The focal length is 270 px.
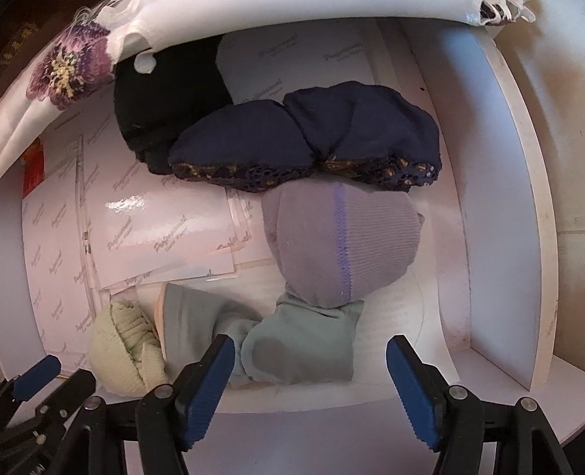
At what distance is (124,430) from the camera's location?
5.3cm

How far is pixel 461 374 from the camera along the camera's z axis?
0.799 ft

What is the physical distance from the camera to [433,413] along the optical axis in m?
0.056

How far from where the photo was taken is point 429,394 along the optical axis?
0.063 m

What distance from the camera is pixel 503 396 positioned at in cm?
17.1

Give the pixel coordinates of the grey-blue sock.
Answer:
(298, 346)

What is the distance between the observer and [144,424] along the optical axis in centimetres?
5.1
